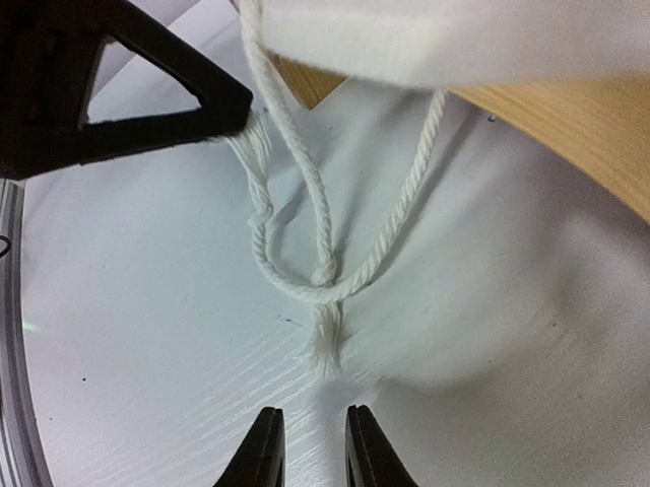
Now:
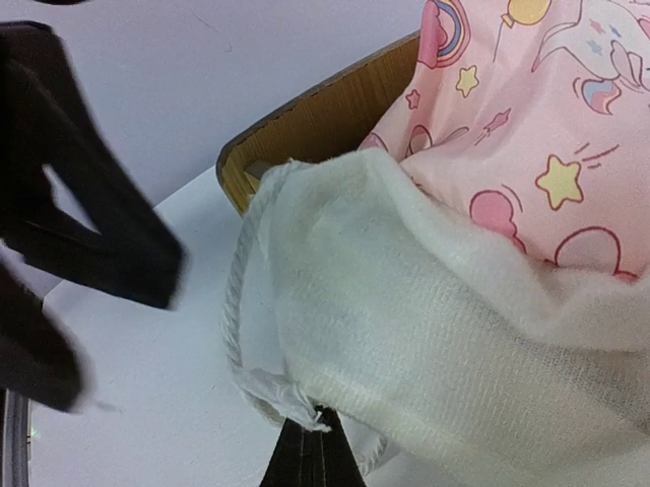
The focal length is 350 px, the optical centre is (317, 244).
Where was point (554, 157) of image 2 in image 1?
out of view
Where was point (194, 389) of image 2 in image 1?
[180, 218]
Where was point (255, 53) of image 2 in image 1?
out of view
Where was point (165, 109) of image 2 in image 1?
out of view
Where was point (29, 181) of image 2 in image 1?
moved
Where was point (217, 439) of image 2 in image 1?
[209, 269]
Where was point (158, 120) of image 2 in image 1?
out of view
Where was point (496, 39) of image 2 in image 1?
out of view
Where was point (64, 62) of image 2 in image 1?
moved
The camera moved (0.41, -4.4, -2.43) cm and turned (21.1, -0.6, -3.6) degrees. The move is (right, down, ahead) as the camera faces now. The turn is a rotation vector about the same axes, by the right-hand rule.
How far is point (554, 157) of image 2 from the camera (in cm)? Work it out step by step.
Same point in image 1: out of view, so can't triangulate
Estimated depth ≈ 5.3 cm
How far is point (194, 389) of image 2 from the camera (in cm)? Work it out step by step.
Same point in image 1: (180, 218)
Lens distortion: too large to triangulate
Estimated depth ≈ 19.6 cm
